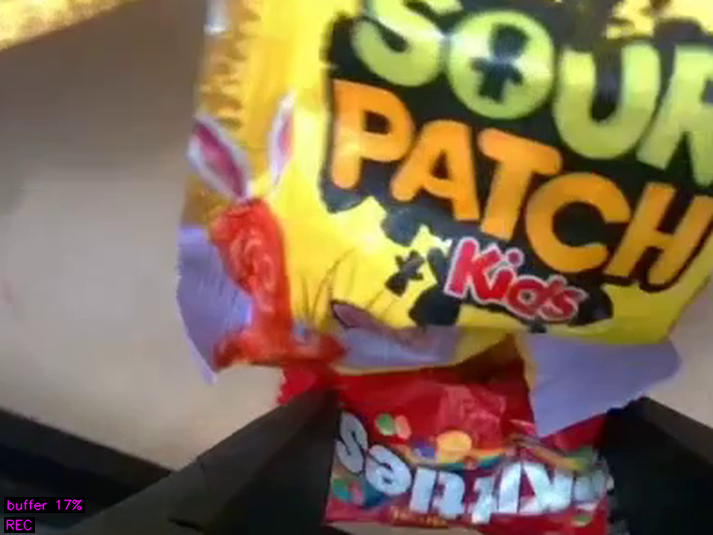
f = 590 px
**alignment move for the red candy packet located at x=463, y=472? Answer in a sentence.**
Move 0.3 centimetres to the left and 0.3 centimetres down to align with the red candy packet located at x=463, y=472.

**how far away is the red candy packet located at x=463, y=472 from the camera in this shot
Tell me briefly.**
9.8 centimetres from the camera.

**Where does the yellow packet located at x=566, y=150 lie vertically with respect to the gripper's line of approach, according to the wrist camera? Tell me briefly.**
Around 5.1 centimetres up, I think.

